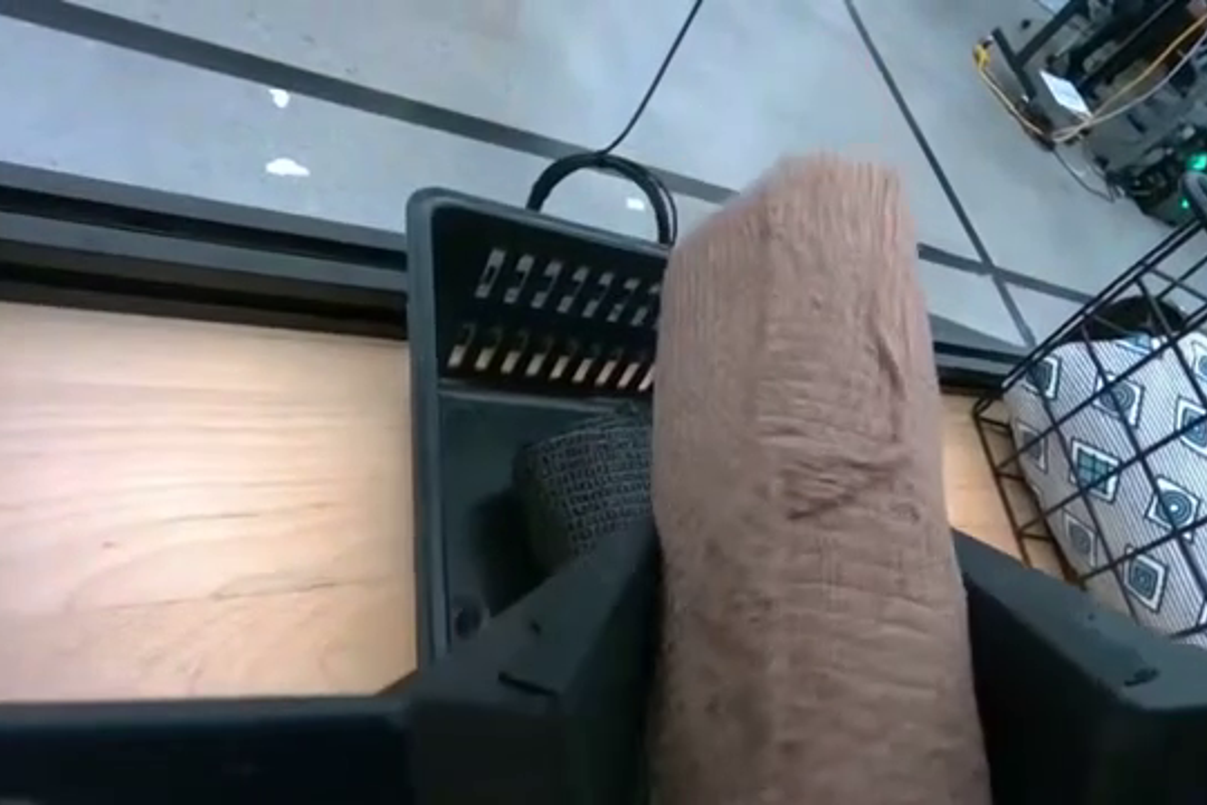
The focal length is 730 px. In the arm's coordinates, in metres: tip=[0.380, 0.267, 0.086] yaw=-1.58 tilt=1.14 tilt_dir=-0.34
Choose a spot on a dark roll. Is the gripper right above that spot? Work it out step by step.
Dark roll: pixel (584, 484)
Going straight down, the gripper lands at: (777, 538)
Gap right in the picture ≈ -0.008 m
Gap up in the picture ≈ 0.038 m
Picture right, in the arm's axes = (cos(yaw), sin(yaw)) = (cos(-1.58), sin(-1.58)) = (-0.009, -1.000)
Picture up, in the arm's axes = (-sin(yaw), cos(yaw)) = (1.000, -0.009)
Move = gap right × picture right + gap up × picture up = -0.008 × (-0.009, -1.000) + 0.038 × (1.000, -0.009) = (0.038, 0.008) m
Target = tip + move = (0.380, 0.267) + (0.038, 0.008) = (0.418, 0.275) m
Distance to move = √(0.038² + 0.008²) = 0.039 m
Lined up (within 0.02 m)? 0.039 ≥ 0.02, so no
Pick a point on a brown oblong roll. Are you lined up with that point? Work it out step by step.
Brown oblong roll: pixel (805, 448)
Going straight down, the gripper lands at: (777, 538)
Gap right in the picture ≈ -0.019 m (measured parallel to the ground, though from here the point appears right of the landing spot)
Gap up in the picture ≈ -0.007 m (measured parallel to the ground, though from here the point appears above the landing spot)
Picture right, in the arm's axes = (cos(yaw), sin(yaw)) = (cos(-1.58), sin(-1.58)) = (-0.009, -1.000)
Picture up, in the arm's axes = (-sin(yaw), cos(yaw)) = (1.000, -0.009)
Move = gap right × picture right + gap up × picture up = -0.019 × (-0.009, -1.000) + (-0.007) × (1.000, -0.009) = (-0.007, 0.019) m
Target = tip + move = (0.380, 0.267) + (-0.007, 0.019) = (0.373, 0.286) m
Distance to move = √((-0.007)² + 0.019²) = 0.02025 m
Lined up (within 0.02 m)? 0.02025 ≥ 0.02, so no
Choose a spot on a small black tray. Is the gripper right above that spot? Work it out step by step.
Small black tray: pixel (472, 515)
Going straight down, the gripper lands at: (777, 538)
Gap right in the picture ≈ -0.026 m
Gap up in the picture ≈ 0.034 m
Picture right, in the arm's axes = (cos(yaw), sin(yaw)) = (cos(-1.58), sin(-1.58)) = (-0.009, -1.000)
Picture up, in the arm's axes = (-sin(yaw), cos(yaw)) = (1.000, -0.009)
Move = gap right × picture right + gap up × picture up = -0.026 × (-0.009, -1.000) + 0.034 × (1.000, -0.009) = (0.034, 0.026) m
Target = tip + move = (0.380, 0.267) + (0.034, 0.026) = (0.414, 0.293) m
Distance to move = √(0.034² + 0.026²) = 0.043 m
Lined up (within 0.02 m)? 0.043 ≥ 0.02, so no
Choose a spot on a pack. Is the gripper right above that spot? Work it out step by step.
Pack: pixel (1199, 504)
Going straight down, the gripper lands at: (777, 538)
Gap right in the picture ≈ 0.204 m
Gap up in the picture ≈ 0.083 m
Picture right, in the arm's axes = (cos(yaw), sin(yaw)) = (cos(-1.58), sin(-1.58)) = (-0.009, -1.000)
Picture up, in the arm's axes = (-sin(yaw), cos(yaw)) = (1.000, -0.009)
Move = gap right × picture right + gap up × picture up = 0.204 × (-0.009, -1.000) + 0.083 × (1.000, -0.009) = (0.081, -0.205) m
Target = tip + move = (0.380, 0.267) + (0.081, -0.205) = (0.461, 0.062) m
Distance to move = √(0.081² + (-0.205)²) = 0.220 m
Lined up (within 0.02 m)? 0.220 ≥ 0.02, so no
